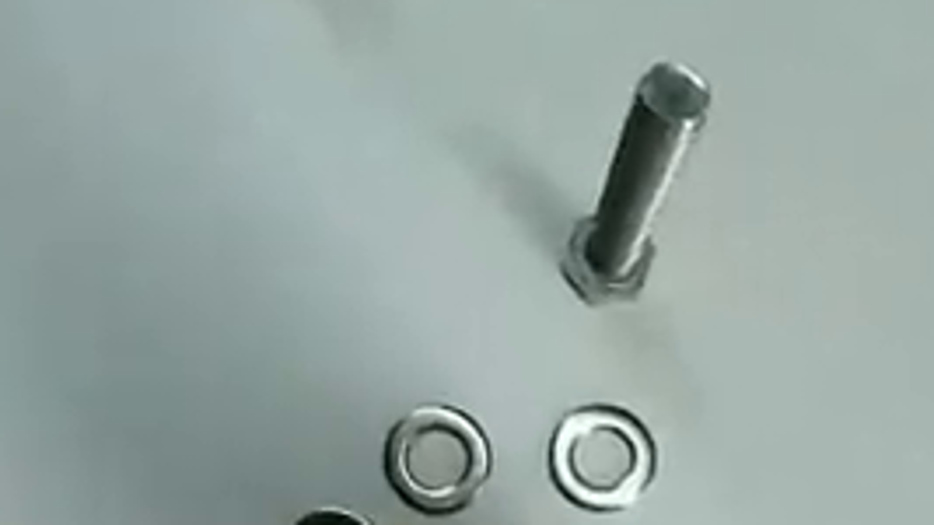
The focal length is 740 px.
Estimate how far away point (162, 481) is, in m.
0.130
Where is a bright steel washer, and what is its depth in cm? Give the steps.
Position in the image: (432, 421)
Edge pixels: (400, 421), (474, 495)
Size in the image = √((474 - 400)² + (495 - 421)²) = 105 px
True size ≈ 1.9 cm
Depth = focal length · true size / size in the image = 740 · 1.9 / 105 = 13.4 cm
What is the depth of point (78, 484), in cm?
13.0
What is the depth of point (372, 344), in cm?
13.7
